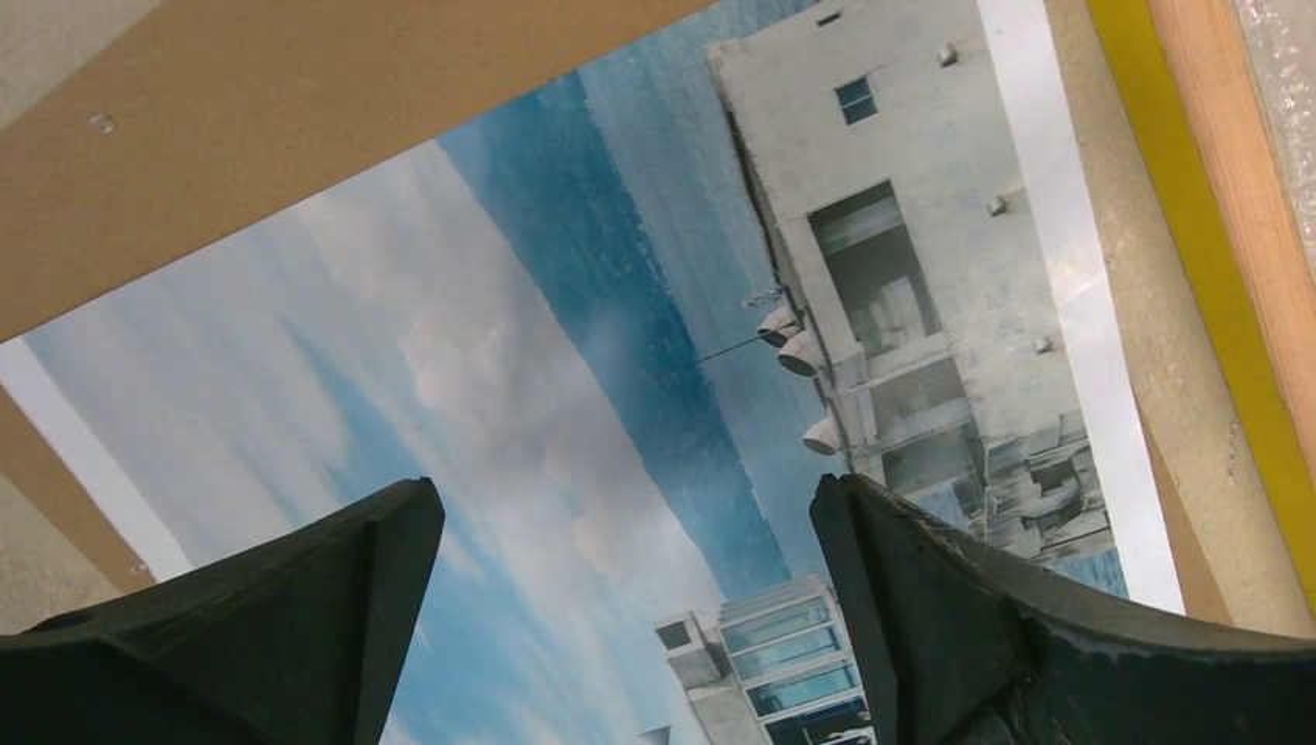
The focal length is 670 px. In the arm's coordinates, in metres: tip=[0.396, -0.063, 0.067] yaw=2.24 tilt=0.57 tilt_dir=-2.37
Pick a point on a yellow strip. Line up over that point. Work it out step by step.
Yellow strip: pixel (1208, 247)
Going straight down, the gripper lands at: (650, 424)
Gap right in the image ~ 0.148 m
Gap up in the image ~ 0.053 m
Image right, in the arm's axes = (cos(yaw), sin(yaw)) = (cos(2.24), sin(2.24)) = (-0.620, 0.784)
Image up, in the arm's axes = (-sin(yaw), cos(yaw)) = (-0.784, -0.620)
Move = gap right * image right + gap up * image up = 0.148 * (-0.620, 0.784) + 0.053 * (-0.784, -0.620) = (-0.133, 0.083) m
New position = tip + move = (0.396, -0.063) + (-0.133, 0.083) = (0.263, 0.020) m
Distance to move = sqrt((-0.133)**2 + 0.083**2) = 0.157 m
Already lined up (within 0.02 m)? 0.157 >= 0.02, so no
